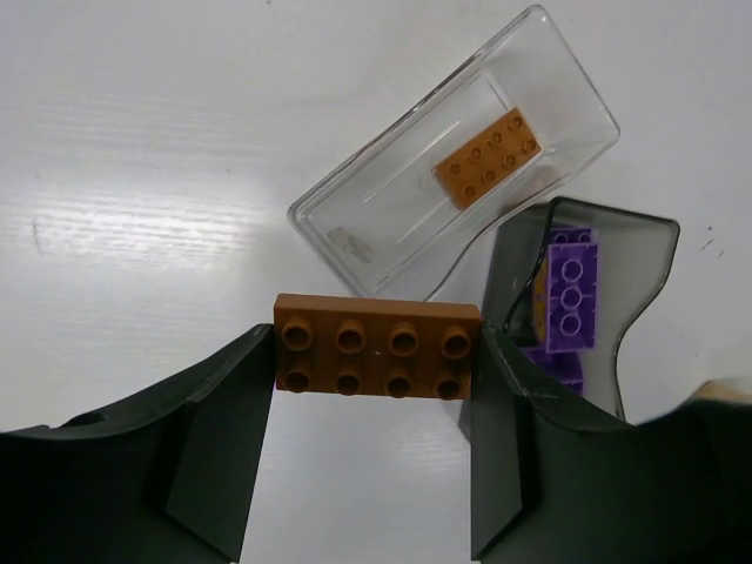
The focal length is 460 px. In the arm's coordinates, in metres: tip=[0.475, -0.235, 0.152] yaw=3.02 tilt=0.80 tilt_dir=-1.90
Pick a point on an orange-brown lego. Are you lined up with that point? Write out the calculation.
Orange-brown lego: at (378, 348)
Going straight down, the gripper lands at: (357, 337)
Error right in the picture ~ 0.005 m
Error up in the picture ~ -0.001 m
Picture right, in the arm's axes = (cos(yaw), sin(yaw)) = (cos(3.02), sin(3.02)) = (-0.993, 0.121)
Picture up, in the arm's axes = (-sin(yaw), cos(yaw)) = (-0.121, -0.993)
Move = error right * picture right + error up * picture up = 0.005 * (-0.993, 0.121) + (-0.001) * (-0.121, -0.993) = (-0.005, 0.002) m
Target = tip + move = (0.475, -0.235) + (-0.005, 0.002) = (0.470, -0.233) m
Length of the move = sqrt((-0.005)**2 + 0.002**2) = 0.005 m
Lined up (within 0.02 m)? 0.005 < 0.02, so yes
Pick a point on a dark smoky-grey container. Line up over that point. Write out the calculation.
Dark smoky-grey container: at (623, 253)
Going straight down, the gripper lands at: (357, 337)
Error right in the picture ~ 0.168 m
Error up in the picture ~ 0.024 m
Picture right, in the arm's axes = (cos(yaw), sin(yaw)) = (cos(3.02), sin(3.02)) = (-0.993, 0.121)
Picture up, in the arm's axes = (-sin(yaw), cos(yaw)) = (-0.121, -0.993)
Move = error right * picture right + error up * picture up = 0.168 * (-0.993, 0.121) + 0.024 * (-0.121, -0.993) = (-0.170, -0.004) m
Target = tip + move = (0.475, -0.235) + (-0.170, -0.004) = (0.305, -0.239) m
Length of the move = sqrt((-0.170)**2 + (-0.004)**2) = 0.170 m
Lined up already (within 0.02 m)? 0.170 >= 0.02, so no
